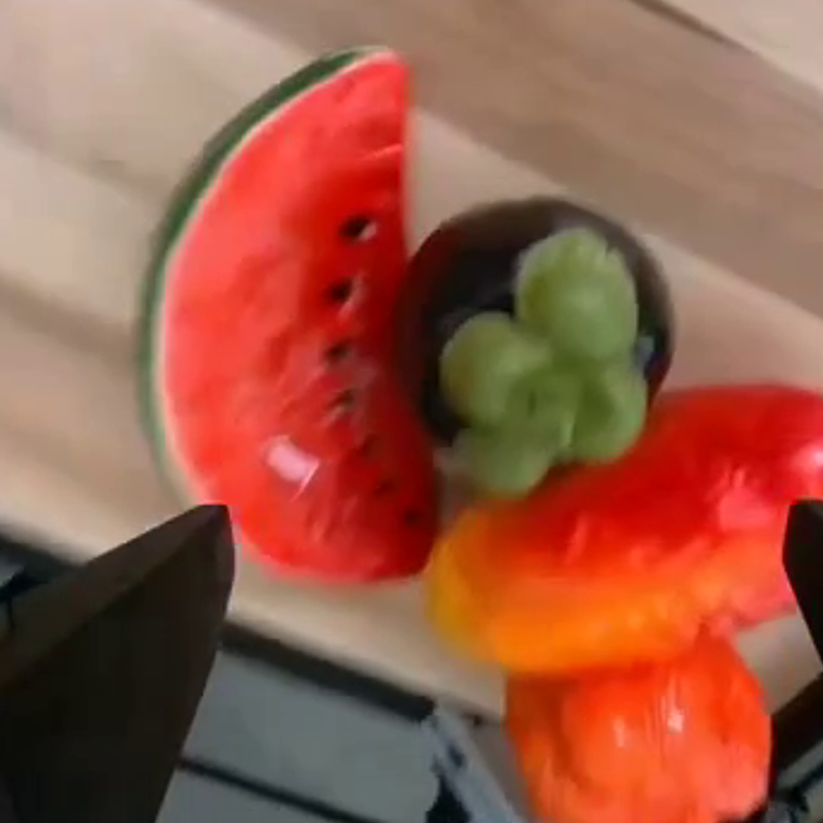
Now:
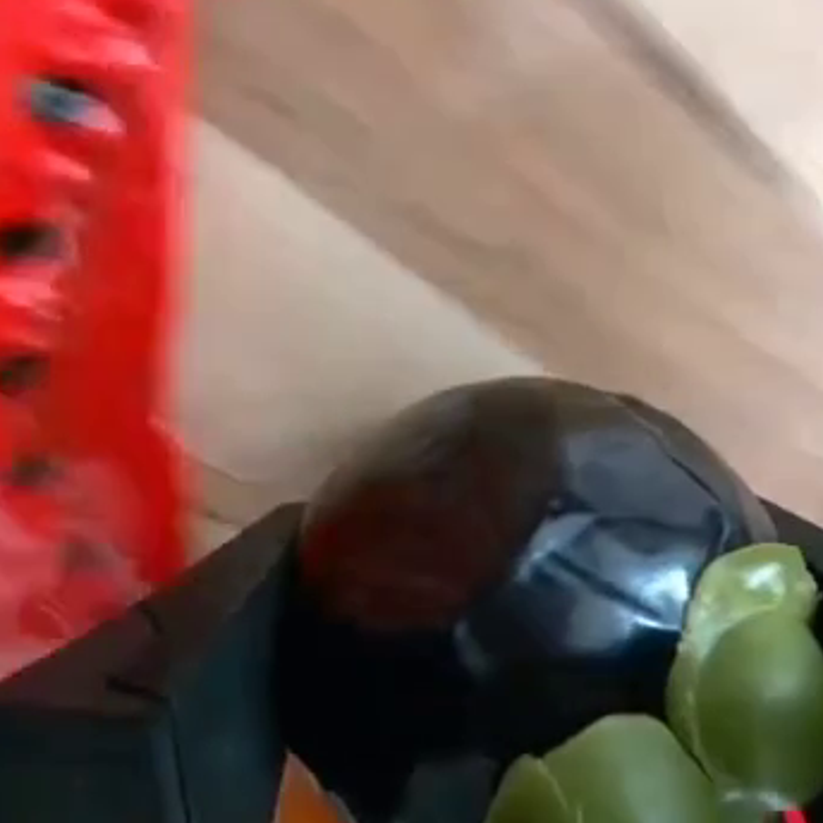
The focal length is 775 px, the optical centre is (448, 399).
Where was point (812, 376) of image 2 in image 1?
[818, 179]
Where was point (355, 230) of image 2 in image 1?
[465, 131]
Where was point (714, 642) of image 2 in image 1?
moved
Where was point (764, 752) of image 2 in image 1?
moved
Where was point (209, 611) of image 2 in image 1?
on the gripper
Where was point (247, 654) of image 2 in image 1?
on the gripper
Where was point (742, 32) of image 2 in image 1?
out of view
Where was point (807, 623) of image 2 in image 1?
on the gripper
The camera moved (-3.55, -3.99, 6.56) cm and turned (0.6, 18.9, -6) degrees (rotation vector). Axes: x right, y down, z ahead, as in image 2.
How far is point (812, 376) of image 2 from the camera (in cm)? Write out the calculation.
Match in image 1: (818, 179)
Lens distortion: small
Corrected for the turn = (818, 179) rotated by (-0.6, -18.9, 6) degrees = (556, 232)
Disparity in x = 556 - 812 = -256 px
Pixels from centre = 556 - 448 = 108 px
Depth = (focal length × move right - pixels from centre × move ahead) / disparity = (775 × (-3.55) - 108 × 6.56) / (-256) = (-2751.25 - 708.48) / (-256) = -3459.73 / (-256) = 13.5 cm
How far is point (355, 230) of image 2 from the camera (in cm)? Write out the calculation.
Match in image 1: (465, 131)
Lens distortion: small
Corrected for the turn = (465, 131) rotated by (-0.6, -18.9, 6) degrees = (232, 118)
Disparity in x = 232 - 355 = -123 px
Pixels from centre = 232 - 448 = -216 px
Depth = (focal length × move right - pixels from centre × move ahead) / disparity = (775 × (-3.55) - (-216) × 6.56) / (-123) = (-2751.25 - (-1416.96)) / (-123) = -1334.29 / (-123) = 10.8 cm
